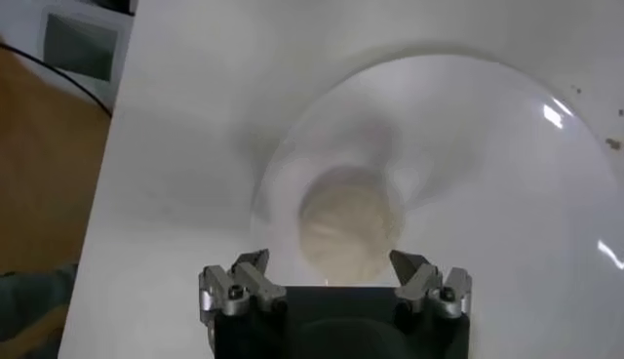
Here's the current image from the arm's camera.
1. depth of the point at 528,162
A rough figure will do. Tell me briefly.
Somewhere near 28 cm.
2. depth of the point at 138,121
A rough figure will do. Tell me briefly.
Close to 27 cm.
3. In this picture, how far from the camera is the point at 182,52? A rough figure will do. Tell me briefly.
Maybe 27 cm.
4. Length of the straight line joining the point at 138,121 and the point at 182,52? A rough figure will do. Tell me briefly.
It comes to 7 cm.
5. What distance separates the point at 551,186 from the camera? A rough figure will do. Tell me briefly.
That's 28 cm.
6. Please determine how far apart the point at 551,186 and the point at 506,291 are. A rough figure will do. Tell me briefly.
10 cm
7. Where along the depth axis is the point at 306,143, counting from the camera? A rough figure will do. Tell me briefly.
About 27 cm from the camera.
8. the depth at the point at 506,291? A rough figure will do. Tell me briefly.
Estimated at 28 cm.
